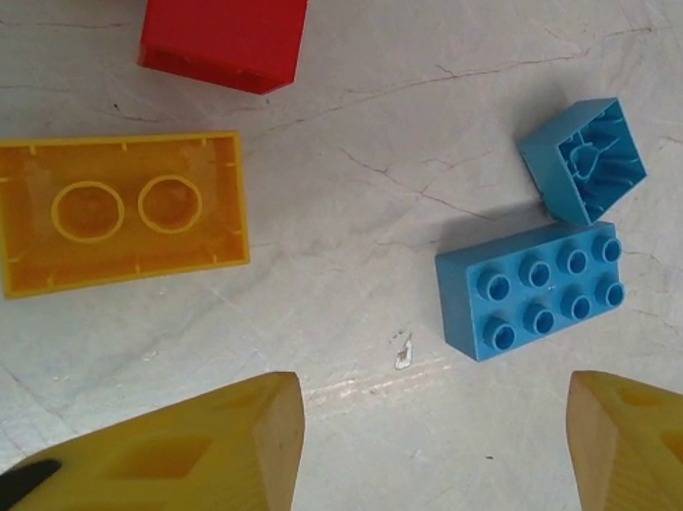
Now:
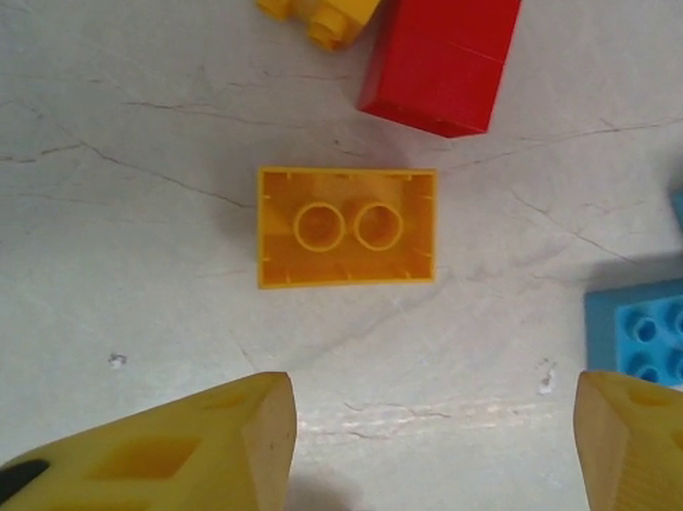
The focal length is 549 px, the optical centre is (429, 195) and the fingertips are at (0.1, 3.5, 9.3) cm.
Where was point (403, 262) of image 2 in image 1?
[208, 244]
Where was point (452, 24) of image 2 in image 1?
out of view
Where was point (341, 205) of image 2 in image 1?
[116, 183]
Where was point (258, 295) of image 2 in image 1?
[18, 306]
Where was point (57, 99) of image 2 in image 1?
out of view
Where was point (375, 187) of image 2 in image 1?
[160, 157]
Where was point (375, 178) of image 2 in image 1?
[159, 147]
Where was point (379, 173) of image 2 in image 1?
[162, 139]
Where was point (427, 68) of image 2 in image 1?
[207, 5]
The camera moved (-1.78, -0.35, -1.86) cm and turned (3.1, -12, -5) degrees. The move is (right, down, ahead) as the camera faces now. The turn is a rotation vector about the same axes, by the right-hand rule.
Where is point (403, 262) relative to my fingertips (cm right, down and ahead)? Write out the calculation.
Match in image 1: (208, 244)
Lens distortion: small
Corrected for the turn = (208, 244) rotated by (-3.1, 12, 5) degrees = (328, 257)
Shift in x = 328 - 403 = -75 px
Pixels from centre = 328 - 429 = -101 px
Depth = (focal length * move right - pixels from centre * move ahead) / shift = (549 * (-1.78) - (-101) * (-1.86)) / (-75) = (-977.22 - 187.86) / (-75) = -1165.08 / (-75) = 15.5 cm
Right of the camera = (x - centre x) * depth / focal length = (403 - 429) * 15.5 / 549 = -0.7 cm
Down from the camera = (y - centre y) * depth / focal length = (262 - 195) * 15.5 / 549 = 1.9 cm
From the fingertips = (right, down, depth) - fingertips = (-0.7, 1.9, 15.5) - (0.1, 3.5, 9.3) = (-0.8, -1.6, 6.2) cm
Between the fingers? no
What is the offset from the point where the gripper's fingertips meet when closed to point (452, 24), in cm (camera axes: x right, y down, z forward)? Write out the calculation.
Match in image 1: out of view, so can't triangulate
Depth ≈ 14.1 cm
Right of the camera = (x - centre x) * depth / focal length = (452 - 429) * 14.1 / 549 = 0.6 cm
Down from the camera = (y - centre y) * depth / focal length = (24 - 195) * 14.1 / 549 = -4.4 cm
From the fingertips = (right, down, depth) - fingertips = (0.6, -4.4, 14.1) - (0.1, 3.5, 9.3) = (0.5, -7.9, 4.8) cm
Between the fingers? no
